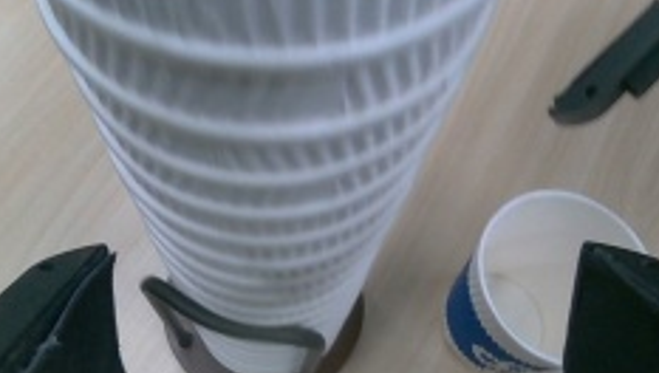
Question: The spot at pixel (564, 66) is how far from the spot at pixel (270, 323)? (in inches)
Answer: approximately 13in

Question: Give the depth of the spot at pixel (448, 309) relative to the camera. (in inches)
Answer: approximately 13in

Question: Estimate the true distance between the spot at pixel (35, 145) and the spot at pixel (456, 368). (in inches)
Answer: approximately 11in

Question: Which is farther out, the spot at pixel (222, 252) or the spot at pixel (91, 122)?
Answer: the spot at pixel (91, 122)

